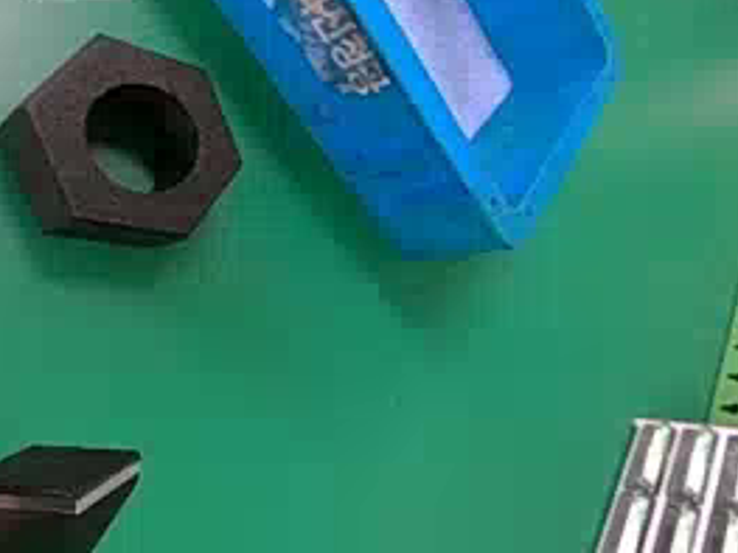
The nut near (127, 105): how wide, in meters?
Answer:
roughly 0.091 m
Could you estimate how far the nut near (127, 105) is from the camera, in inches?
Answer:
roughly 12.0 in
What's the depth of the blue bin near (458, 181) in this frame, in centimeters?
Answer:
roughly 35.6 cm
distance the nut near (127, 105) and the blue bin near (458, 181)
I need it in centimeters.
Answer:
roughly 18.0 cm
